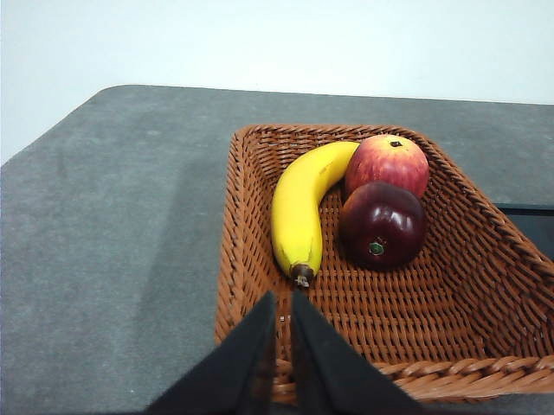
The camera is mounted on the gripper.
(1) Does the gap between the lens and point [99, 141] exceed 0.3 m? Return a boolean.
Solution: True
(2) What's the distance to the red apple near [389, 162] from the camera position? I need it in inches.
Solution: Close to 12.5 in.
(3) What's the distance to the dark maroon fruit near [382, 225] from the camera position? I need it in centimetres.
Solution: It's roughly 27.2 cm from the lens.
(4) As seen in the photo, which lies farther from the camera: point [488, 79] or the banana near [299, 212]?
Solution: I'd go with point [488, 79].
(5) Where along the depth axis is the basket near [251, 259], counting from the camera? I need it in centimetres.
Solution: That's 24.3 cm.
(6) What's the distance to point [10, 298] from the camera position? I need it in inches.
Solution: 10.6 in from the camera.
